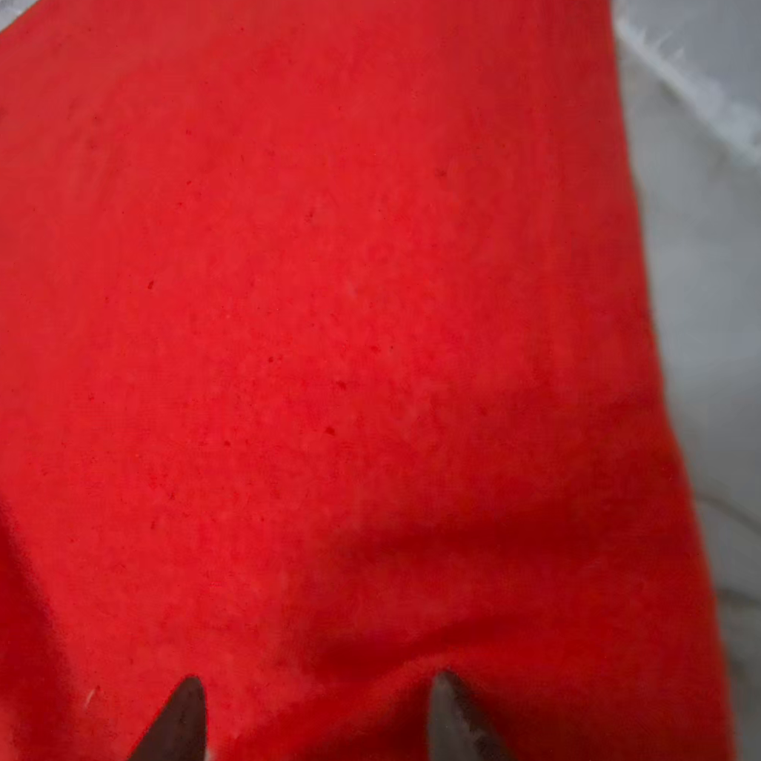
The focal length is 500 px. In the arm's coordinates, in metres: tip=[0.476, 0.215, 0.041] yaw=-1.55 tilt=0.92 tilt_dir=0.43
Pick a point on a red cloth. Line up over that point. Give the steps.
Red cloth: at (173, 373)
Where the gripper would land: (346, 689)
Error right in the picture ≈ -0.053 m
Error up in the picture ≈ 0.079 m
Picture right, in the arm's axes = (cos(yaw), sin(yaw)) = (cos(-1.55), sin(-1.55)) = (0.021, -1.000)
Picture up, in the arm's axes = (-sin(yaw), cos(yaw)) = (1.000, 0.021)
Move = error right · picture right + error up · picture up = -0.053 · (0.021, -1.000) + 0.079 · (1.000, 0.021) = (0.078, 0.055) m
Goal = tip + move = (0.476, 0.215) + (0.078, 0.055) = (0.554, 0.270) m
Length of the move = √(0.078² + 0.055²) = 0.095 m
Lined up already (within 0.02 m)? 0.095 ≥ 0.02, so no
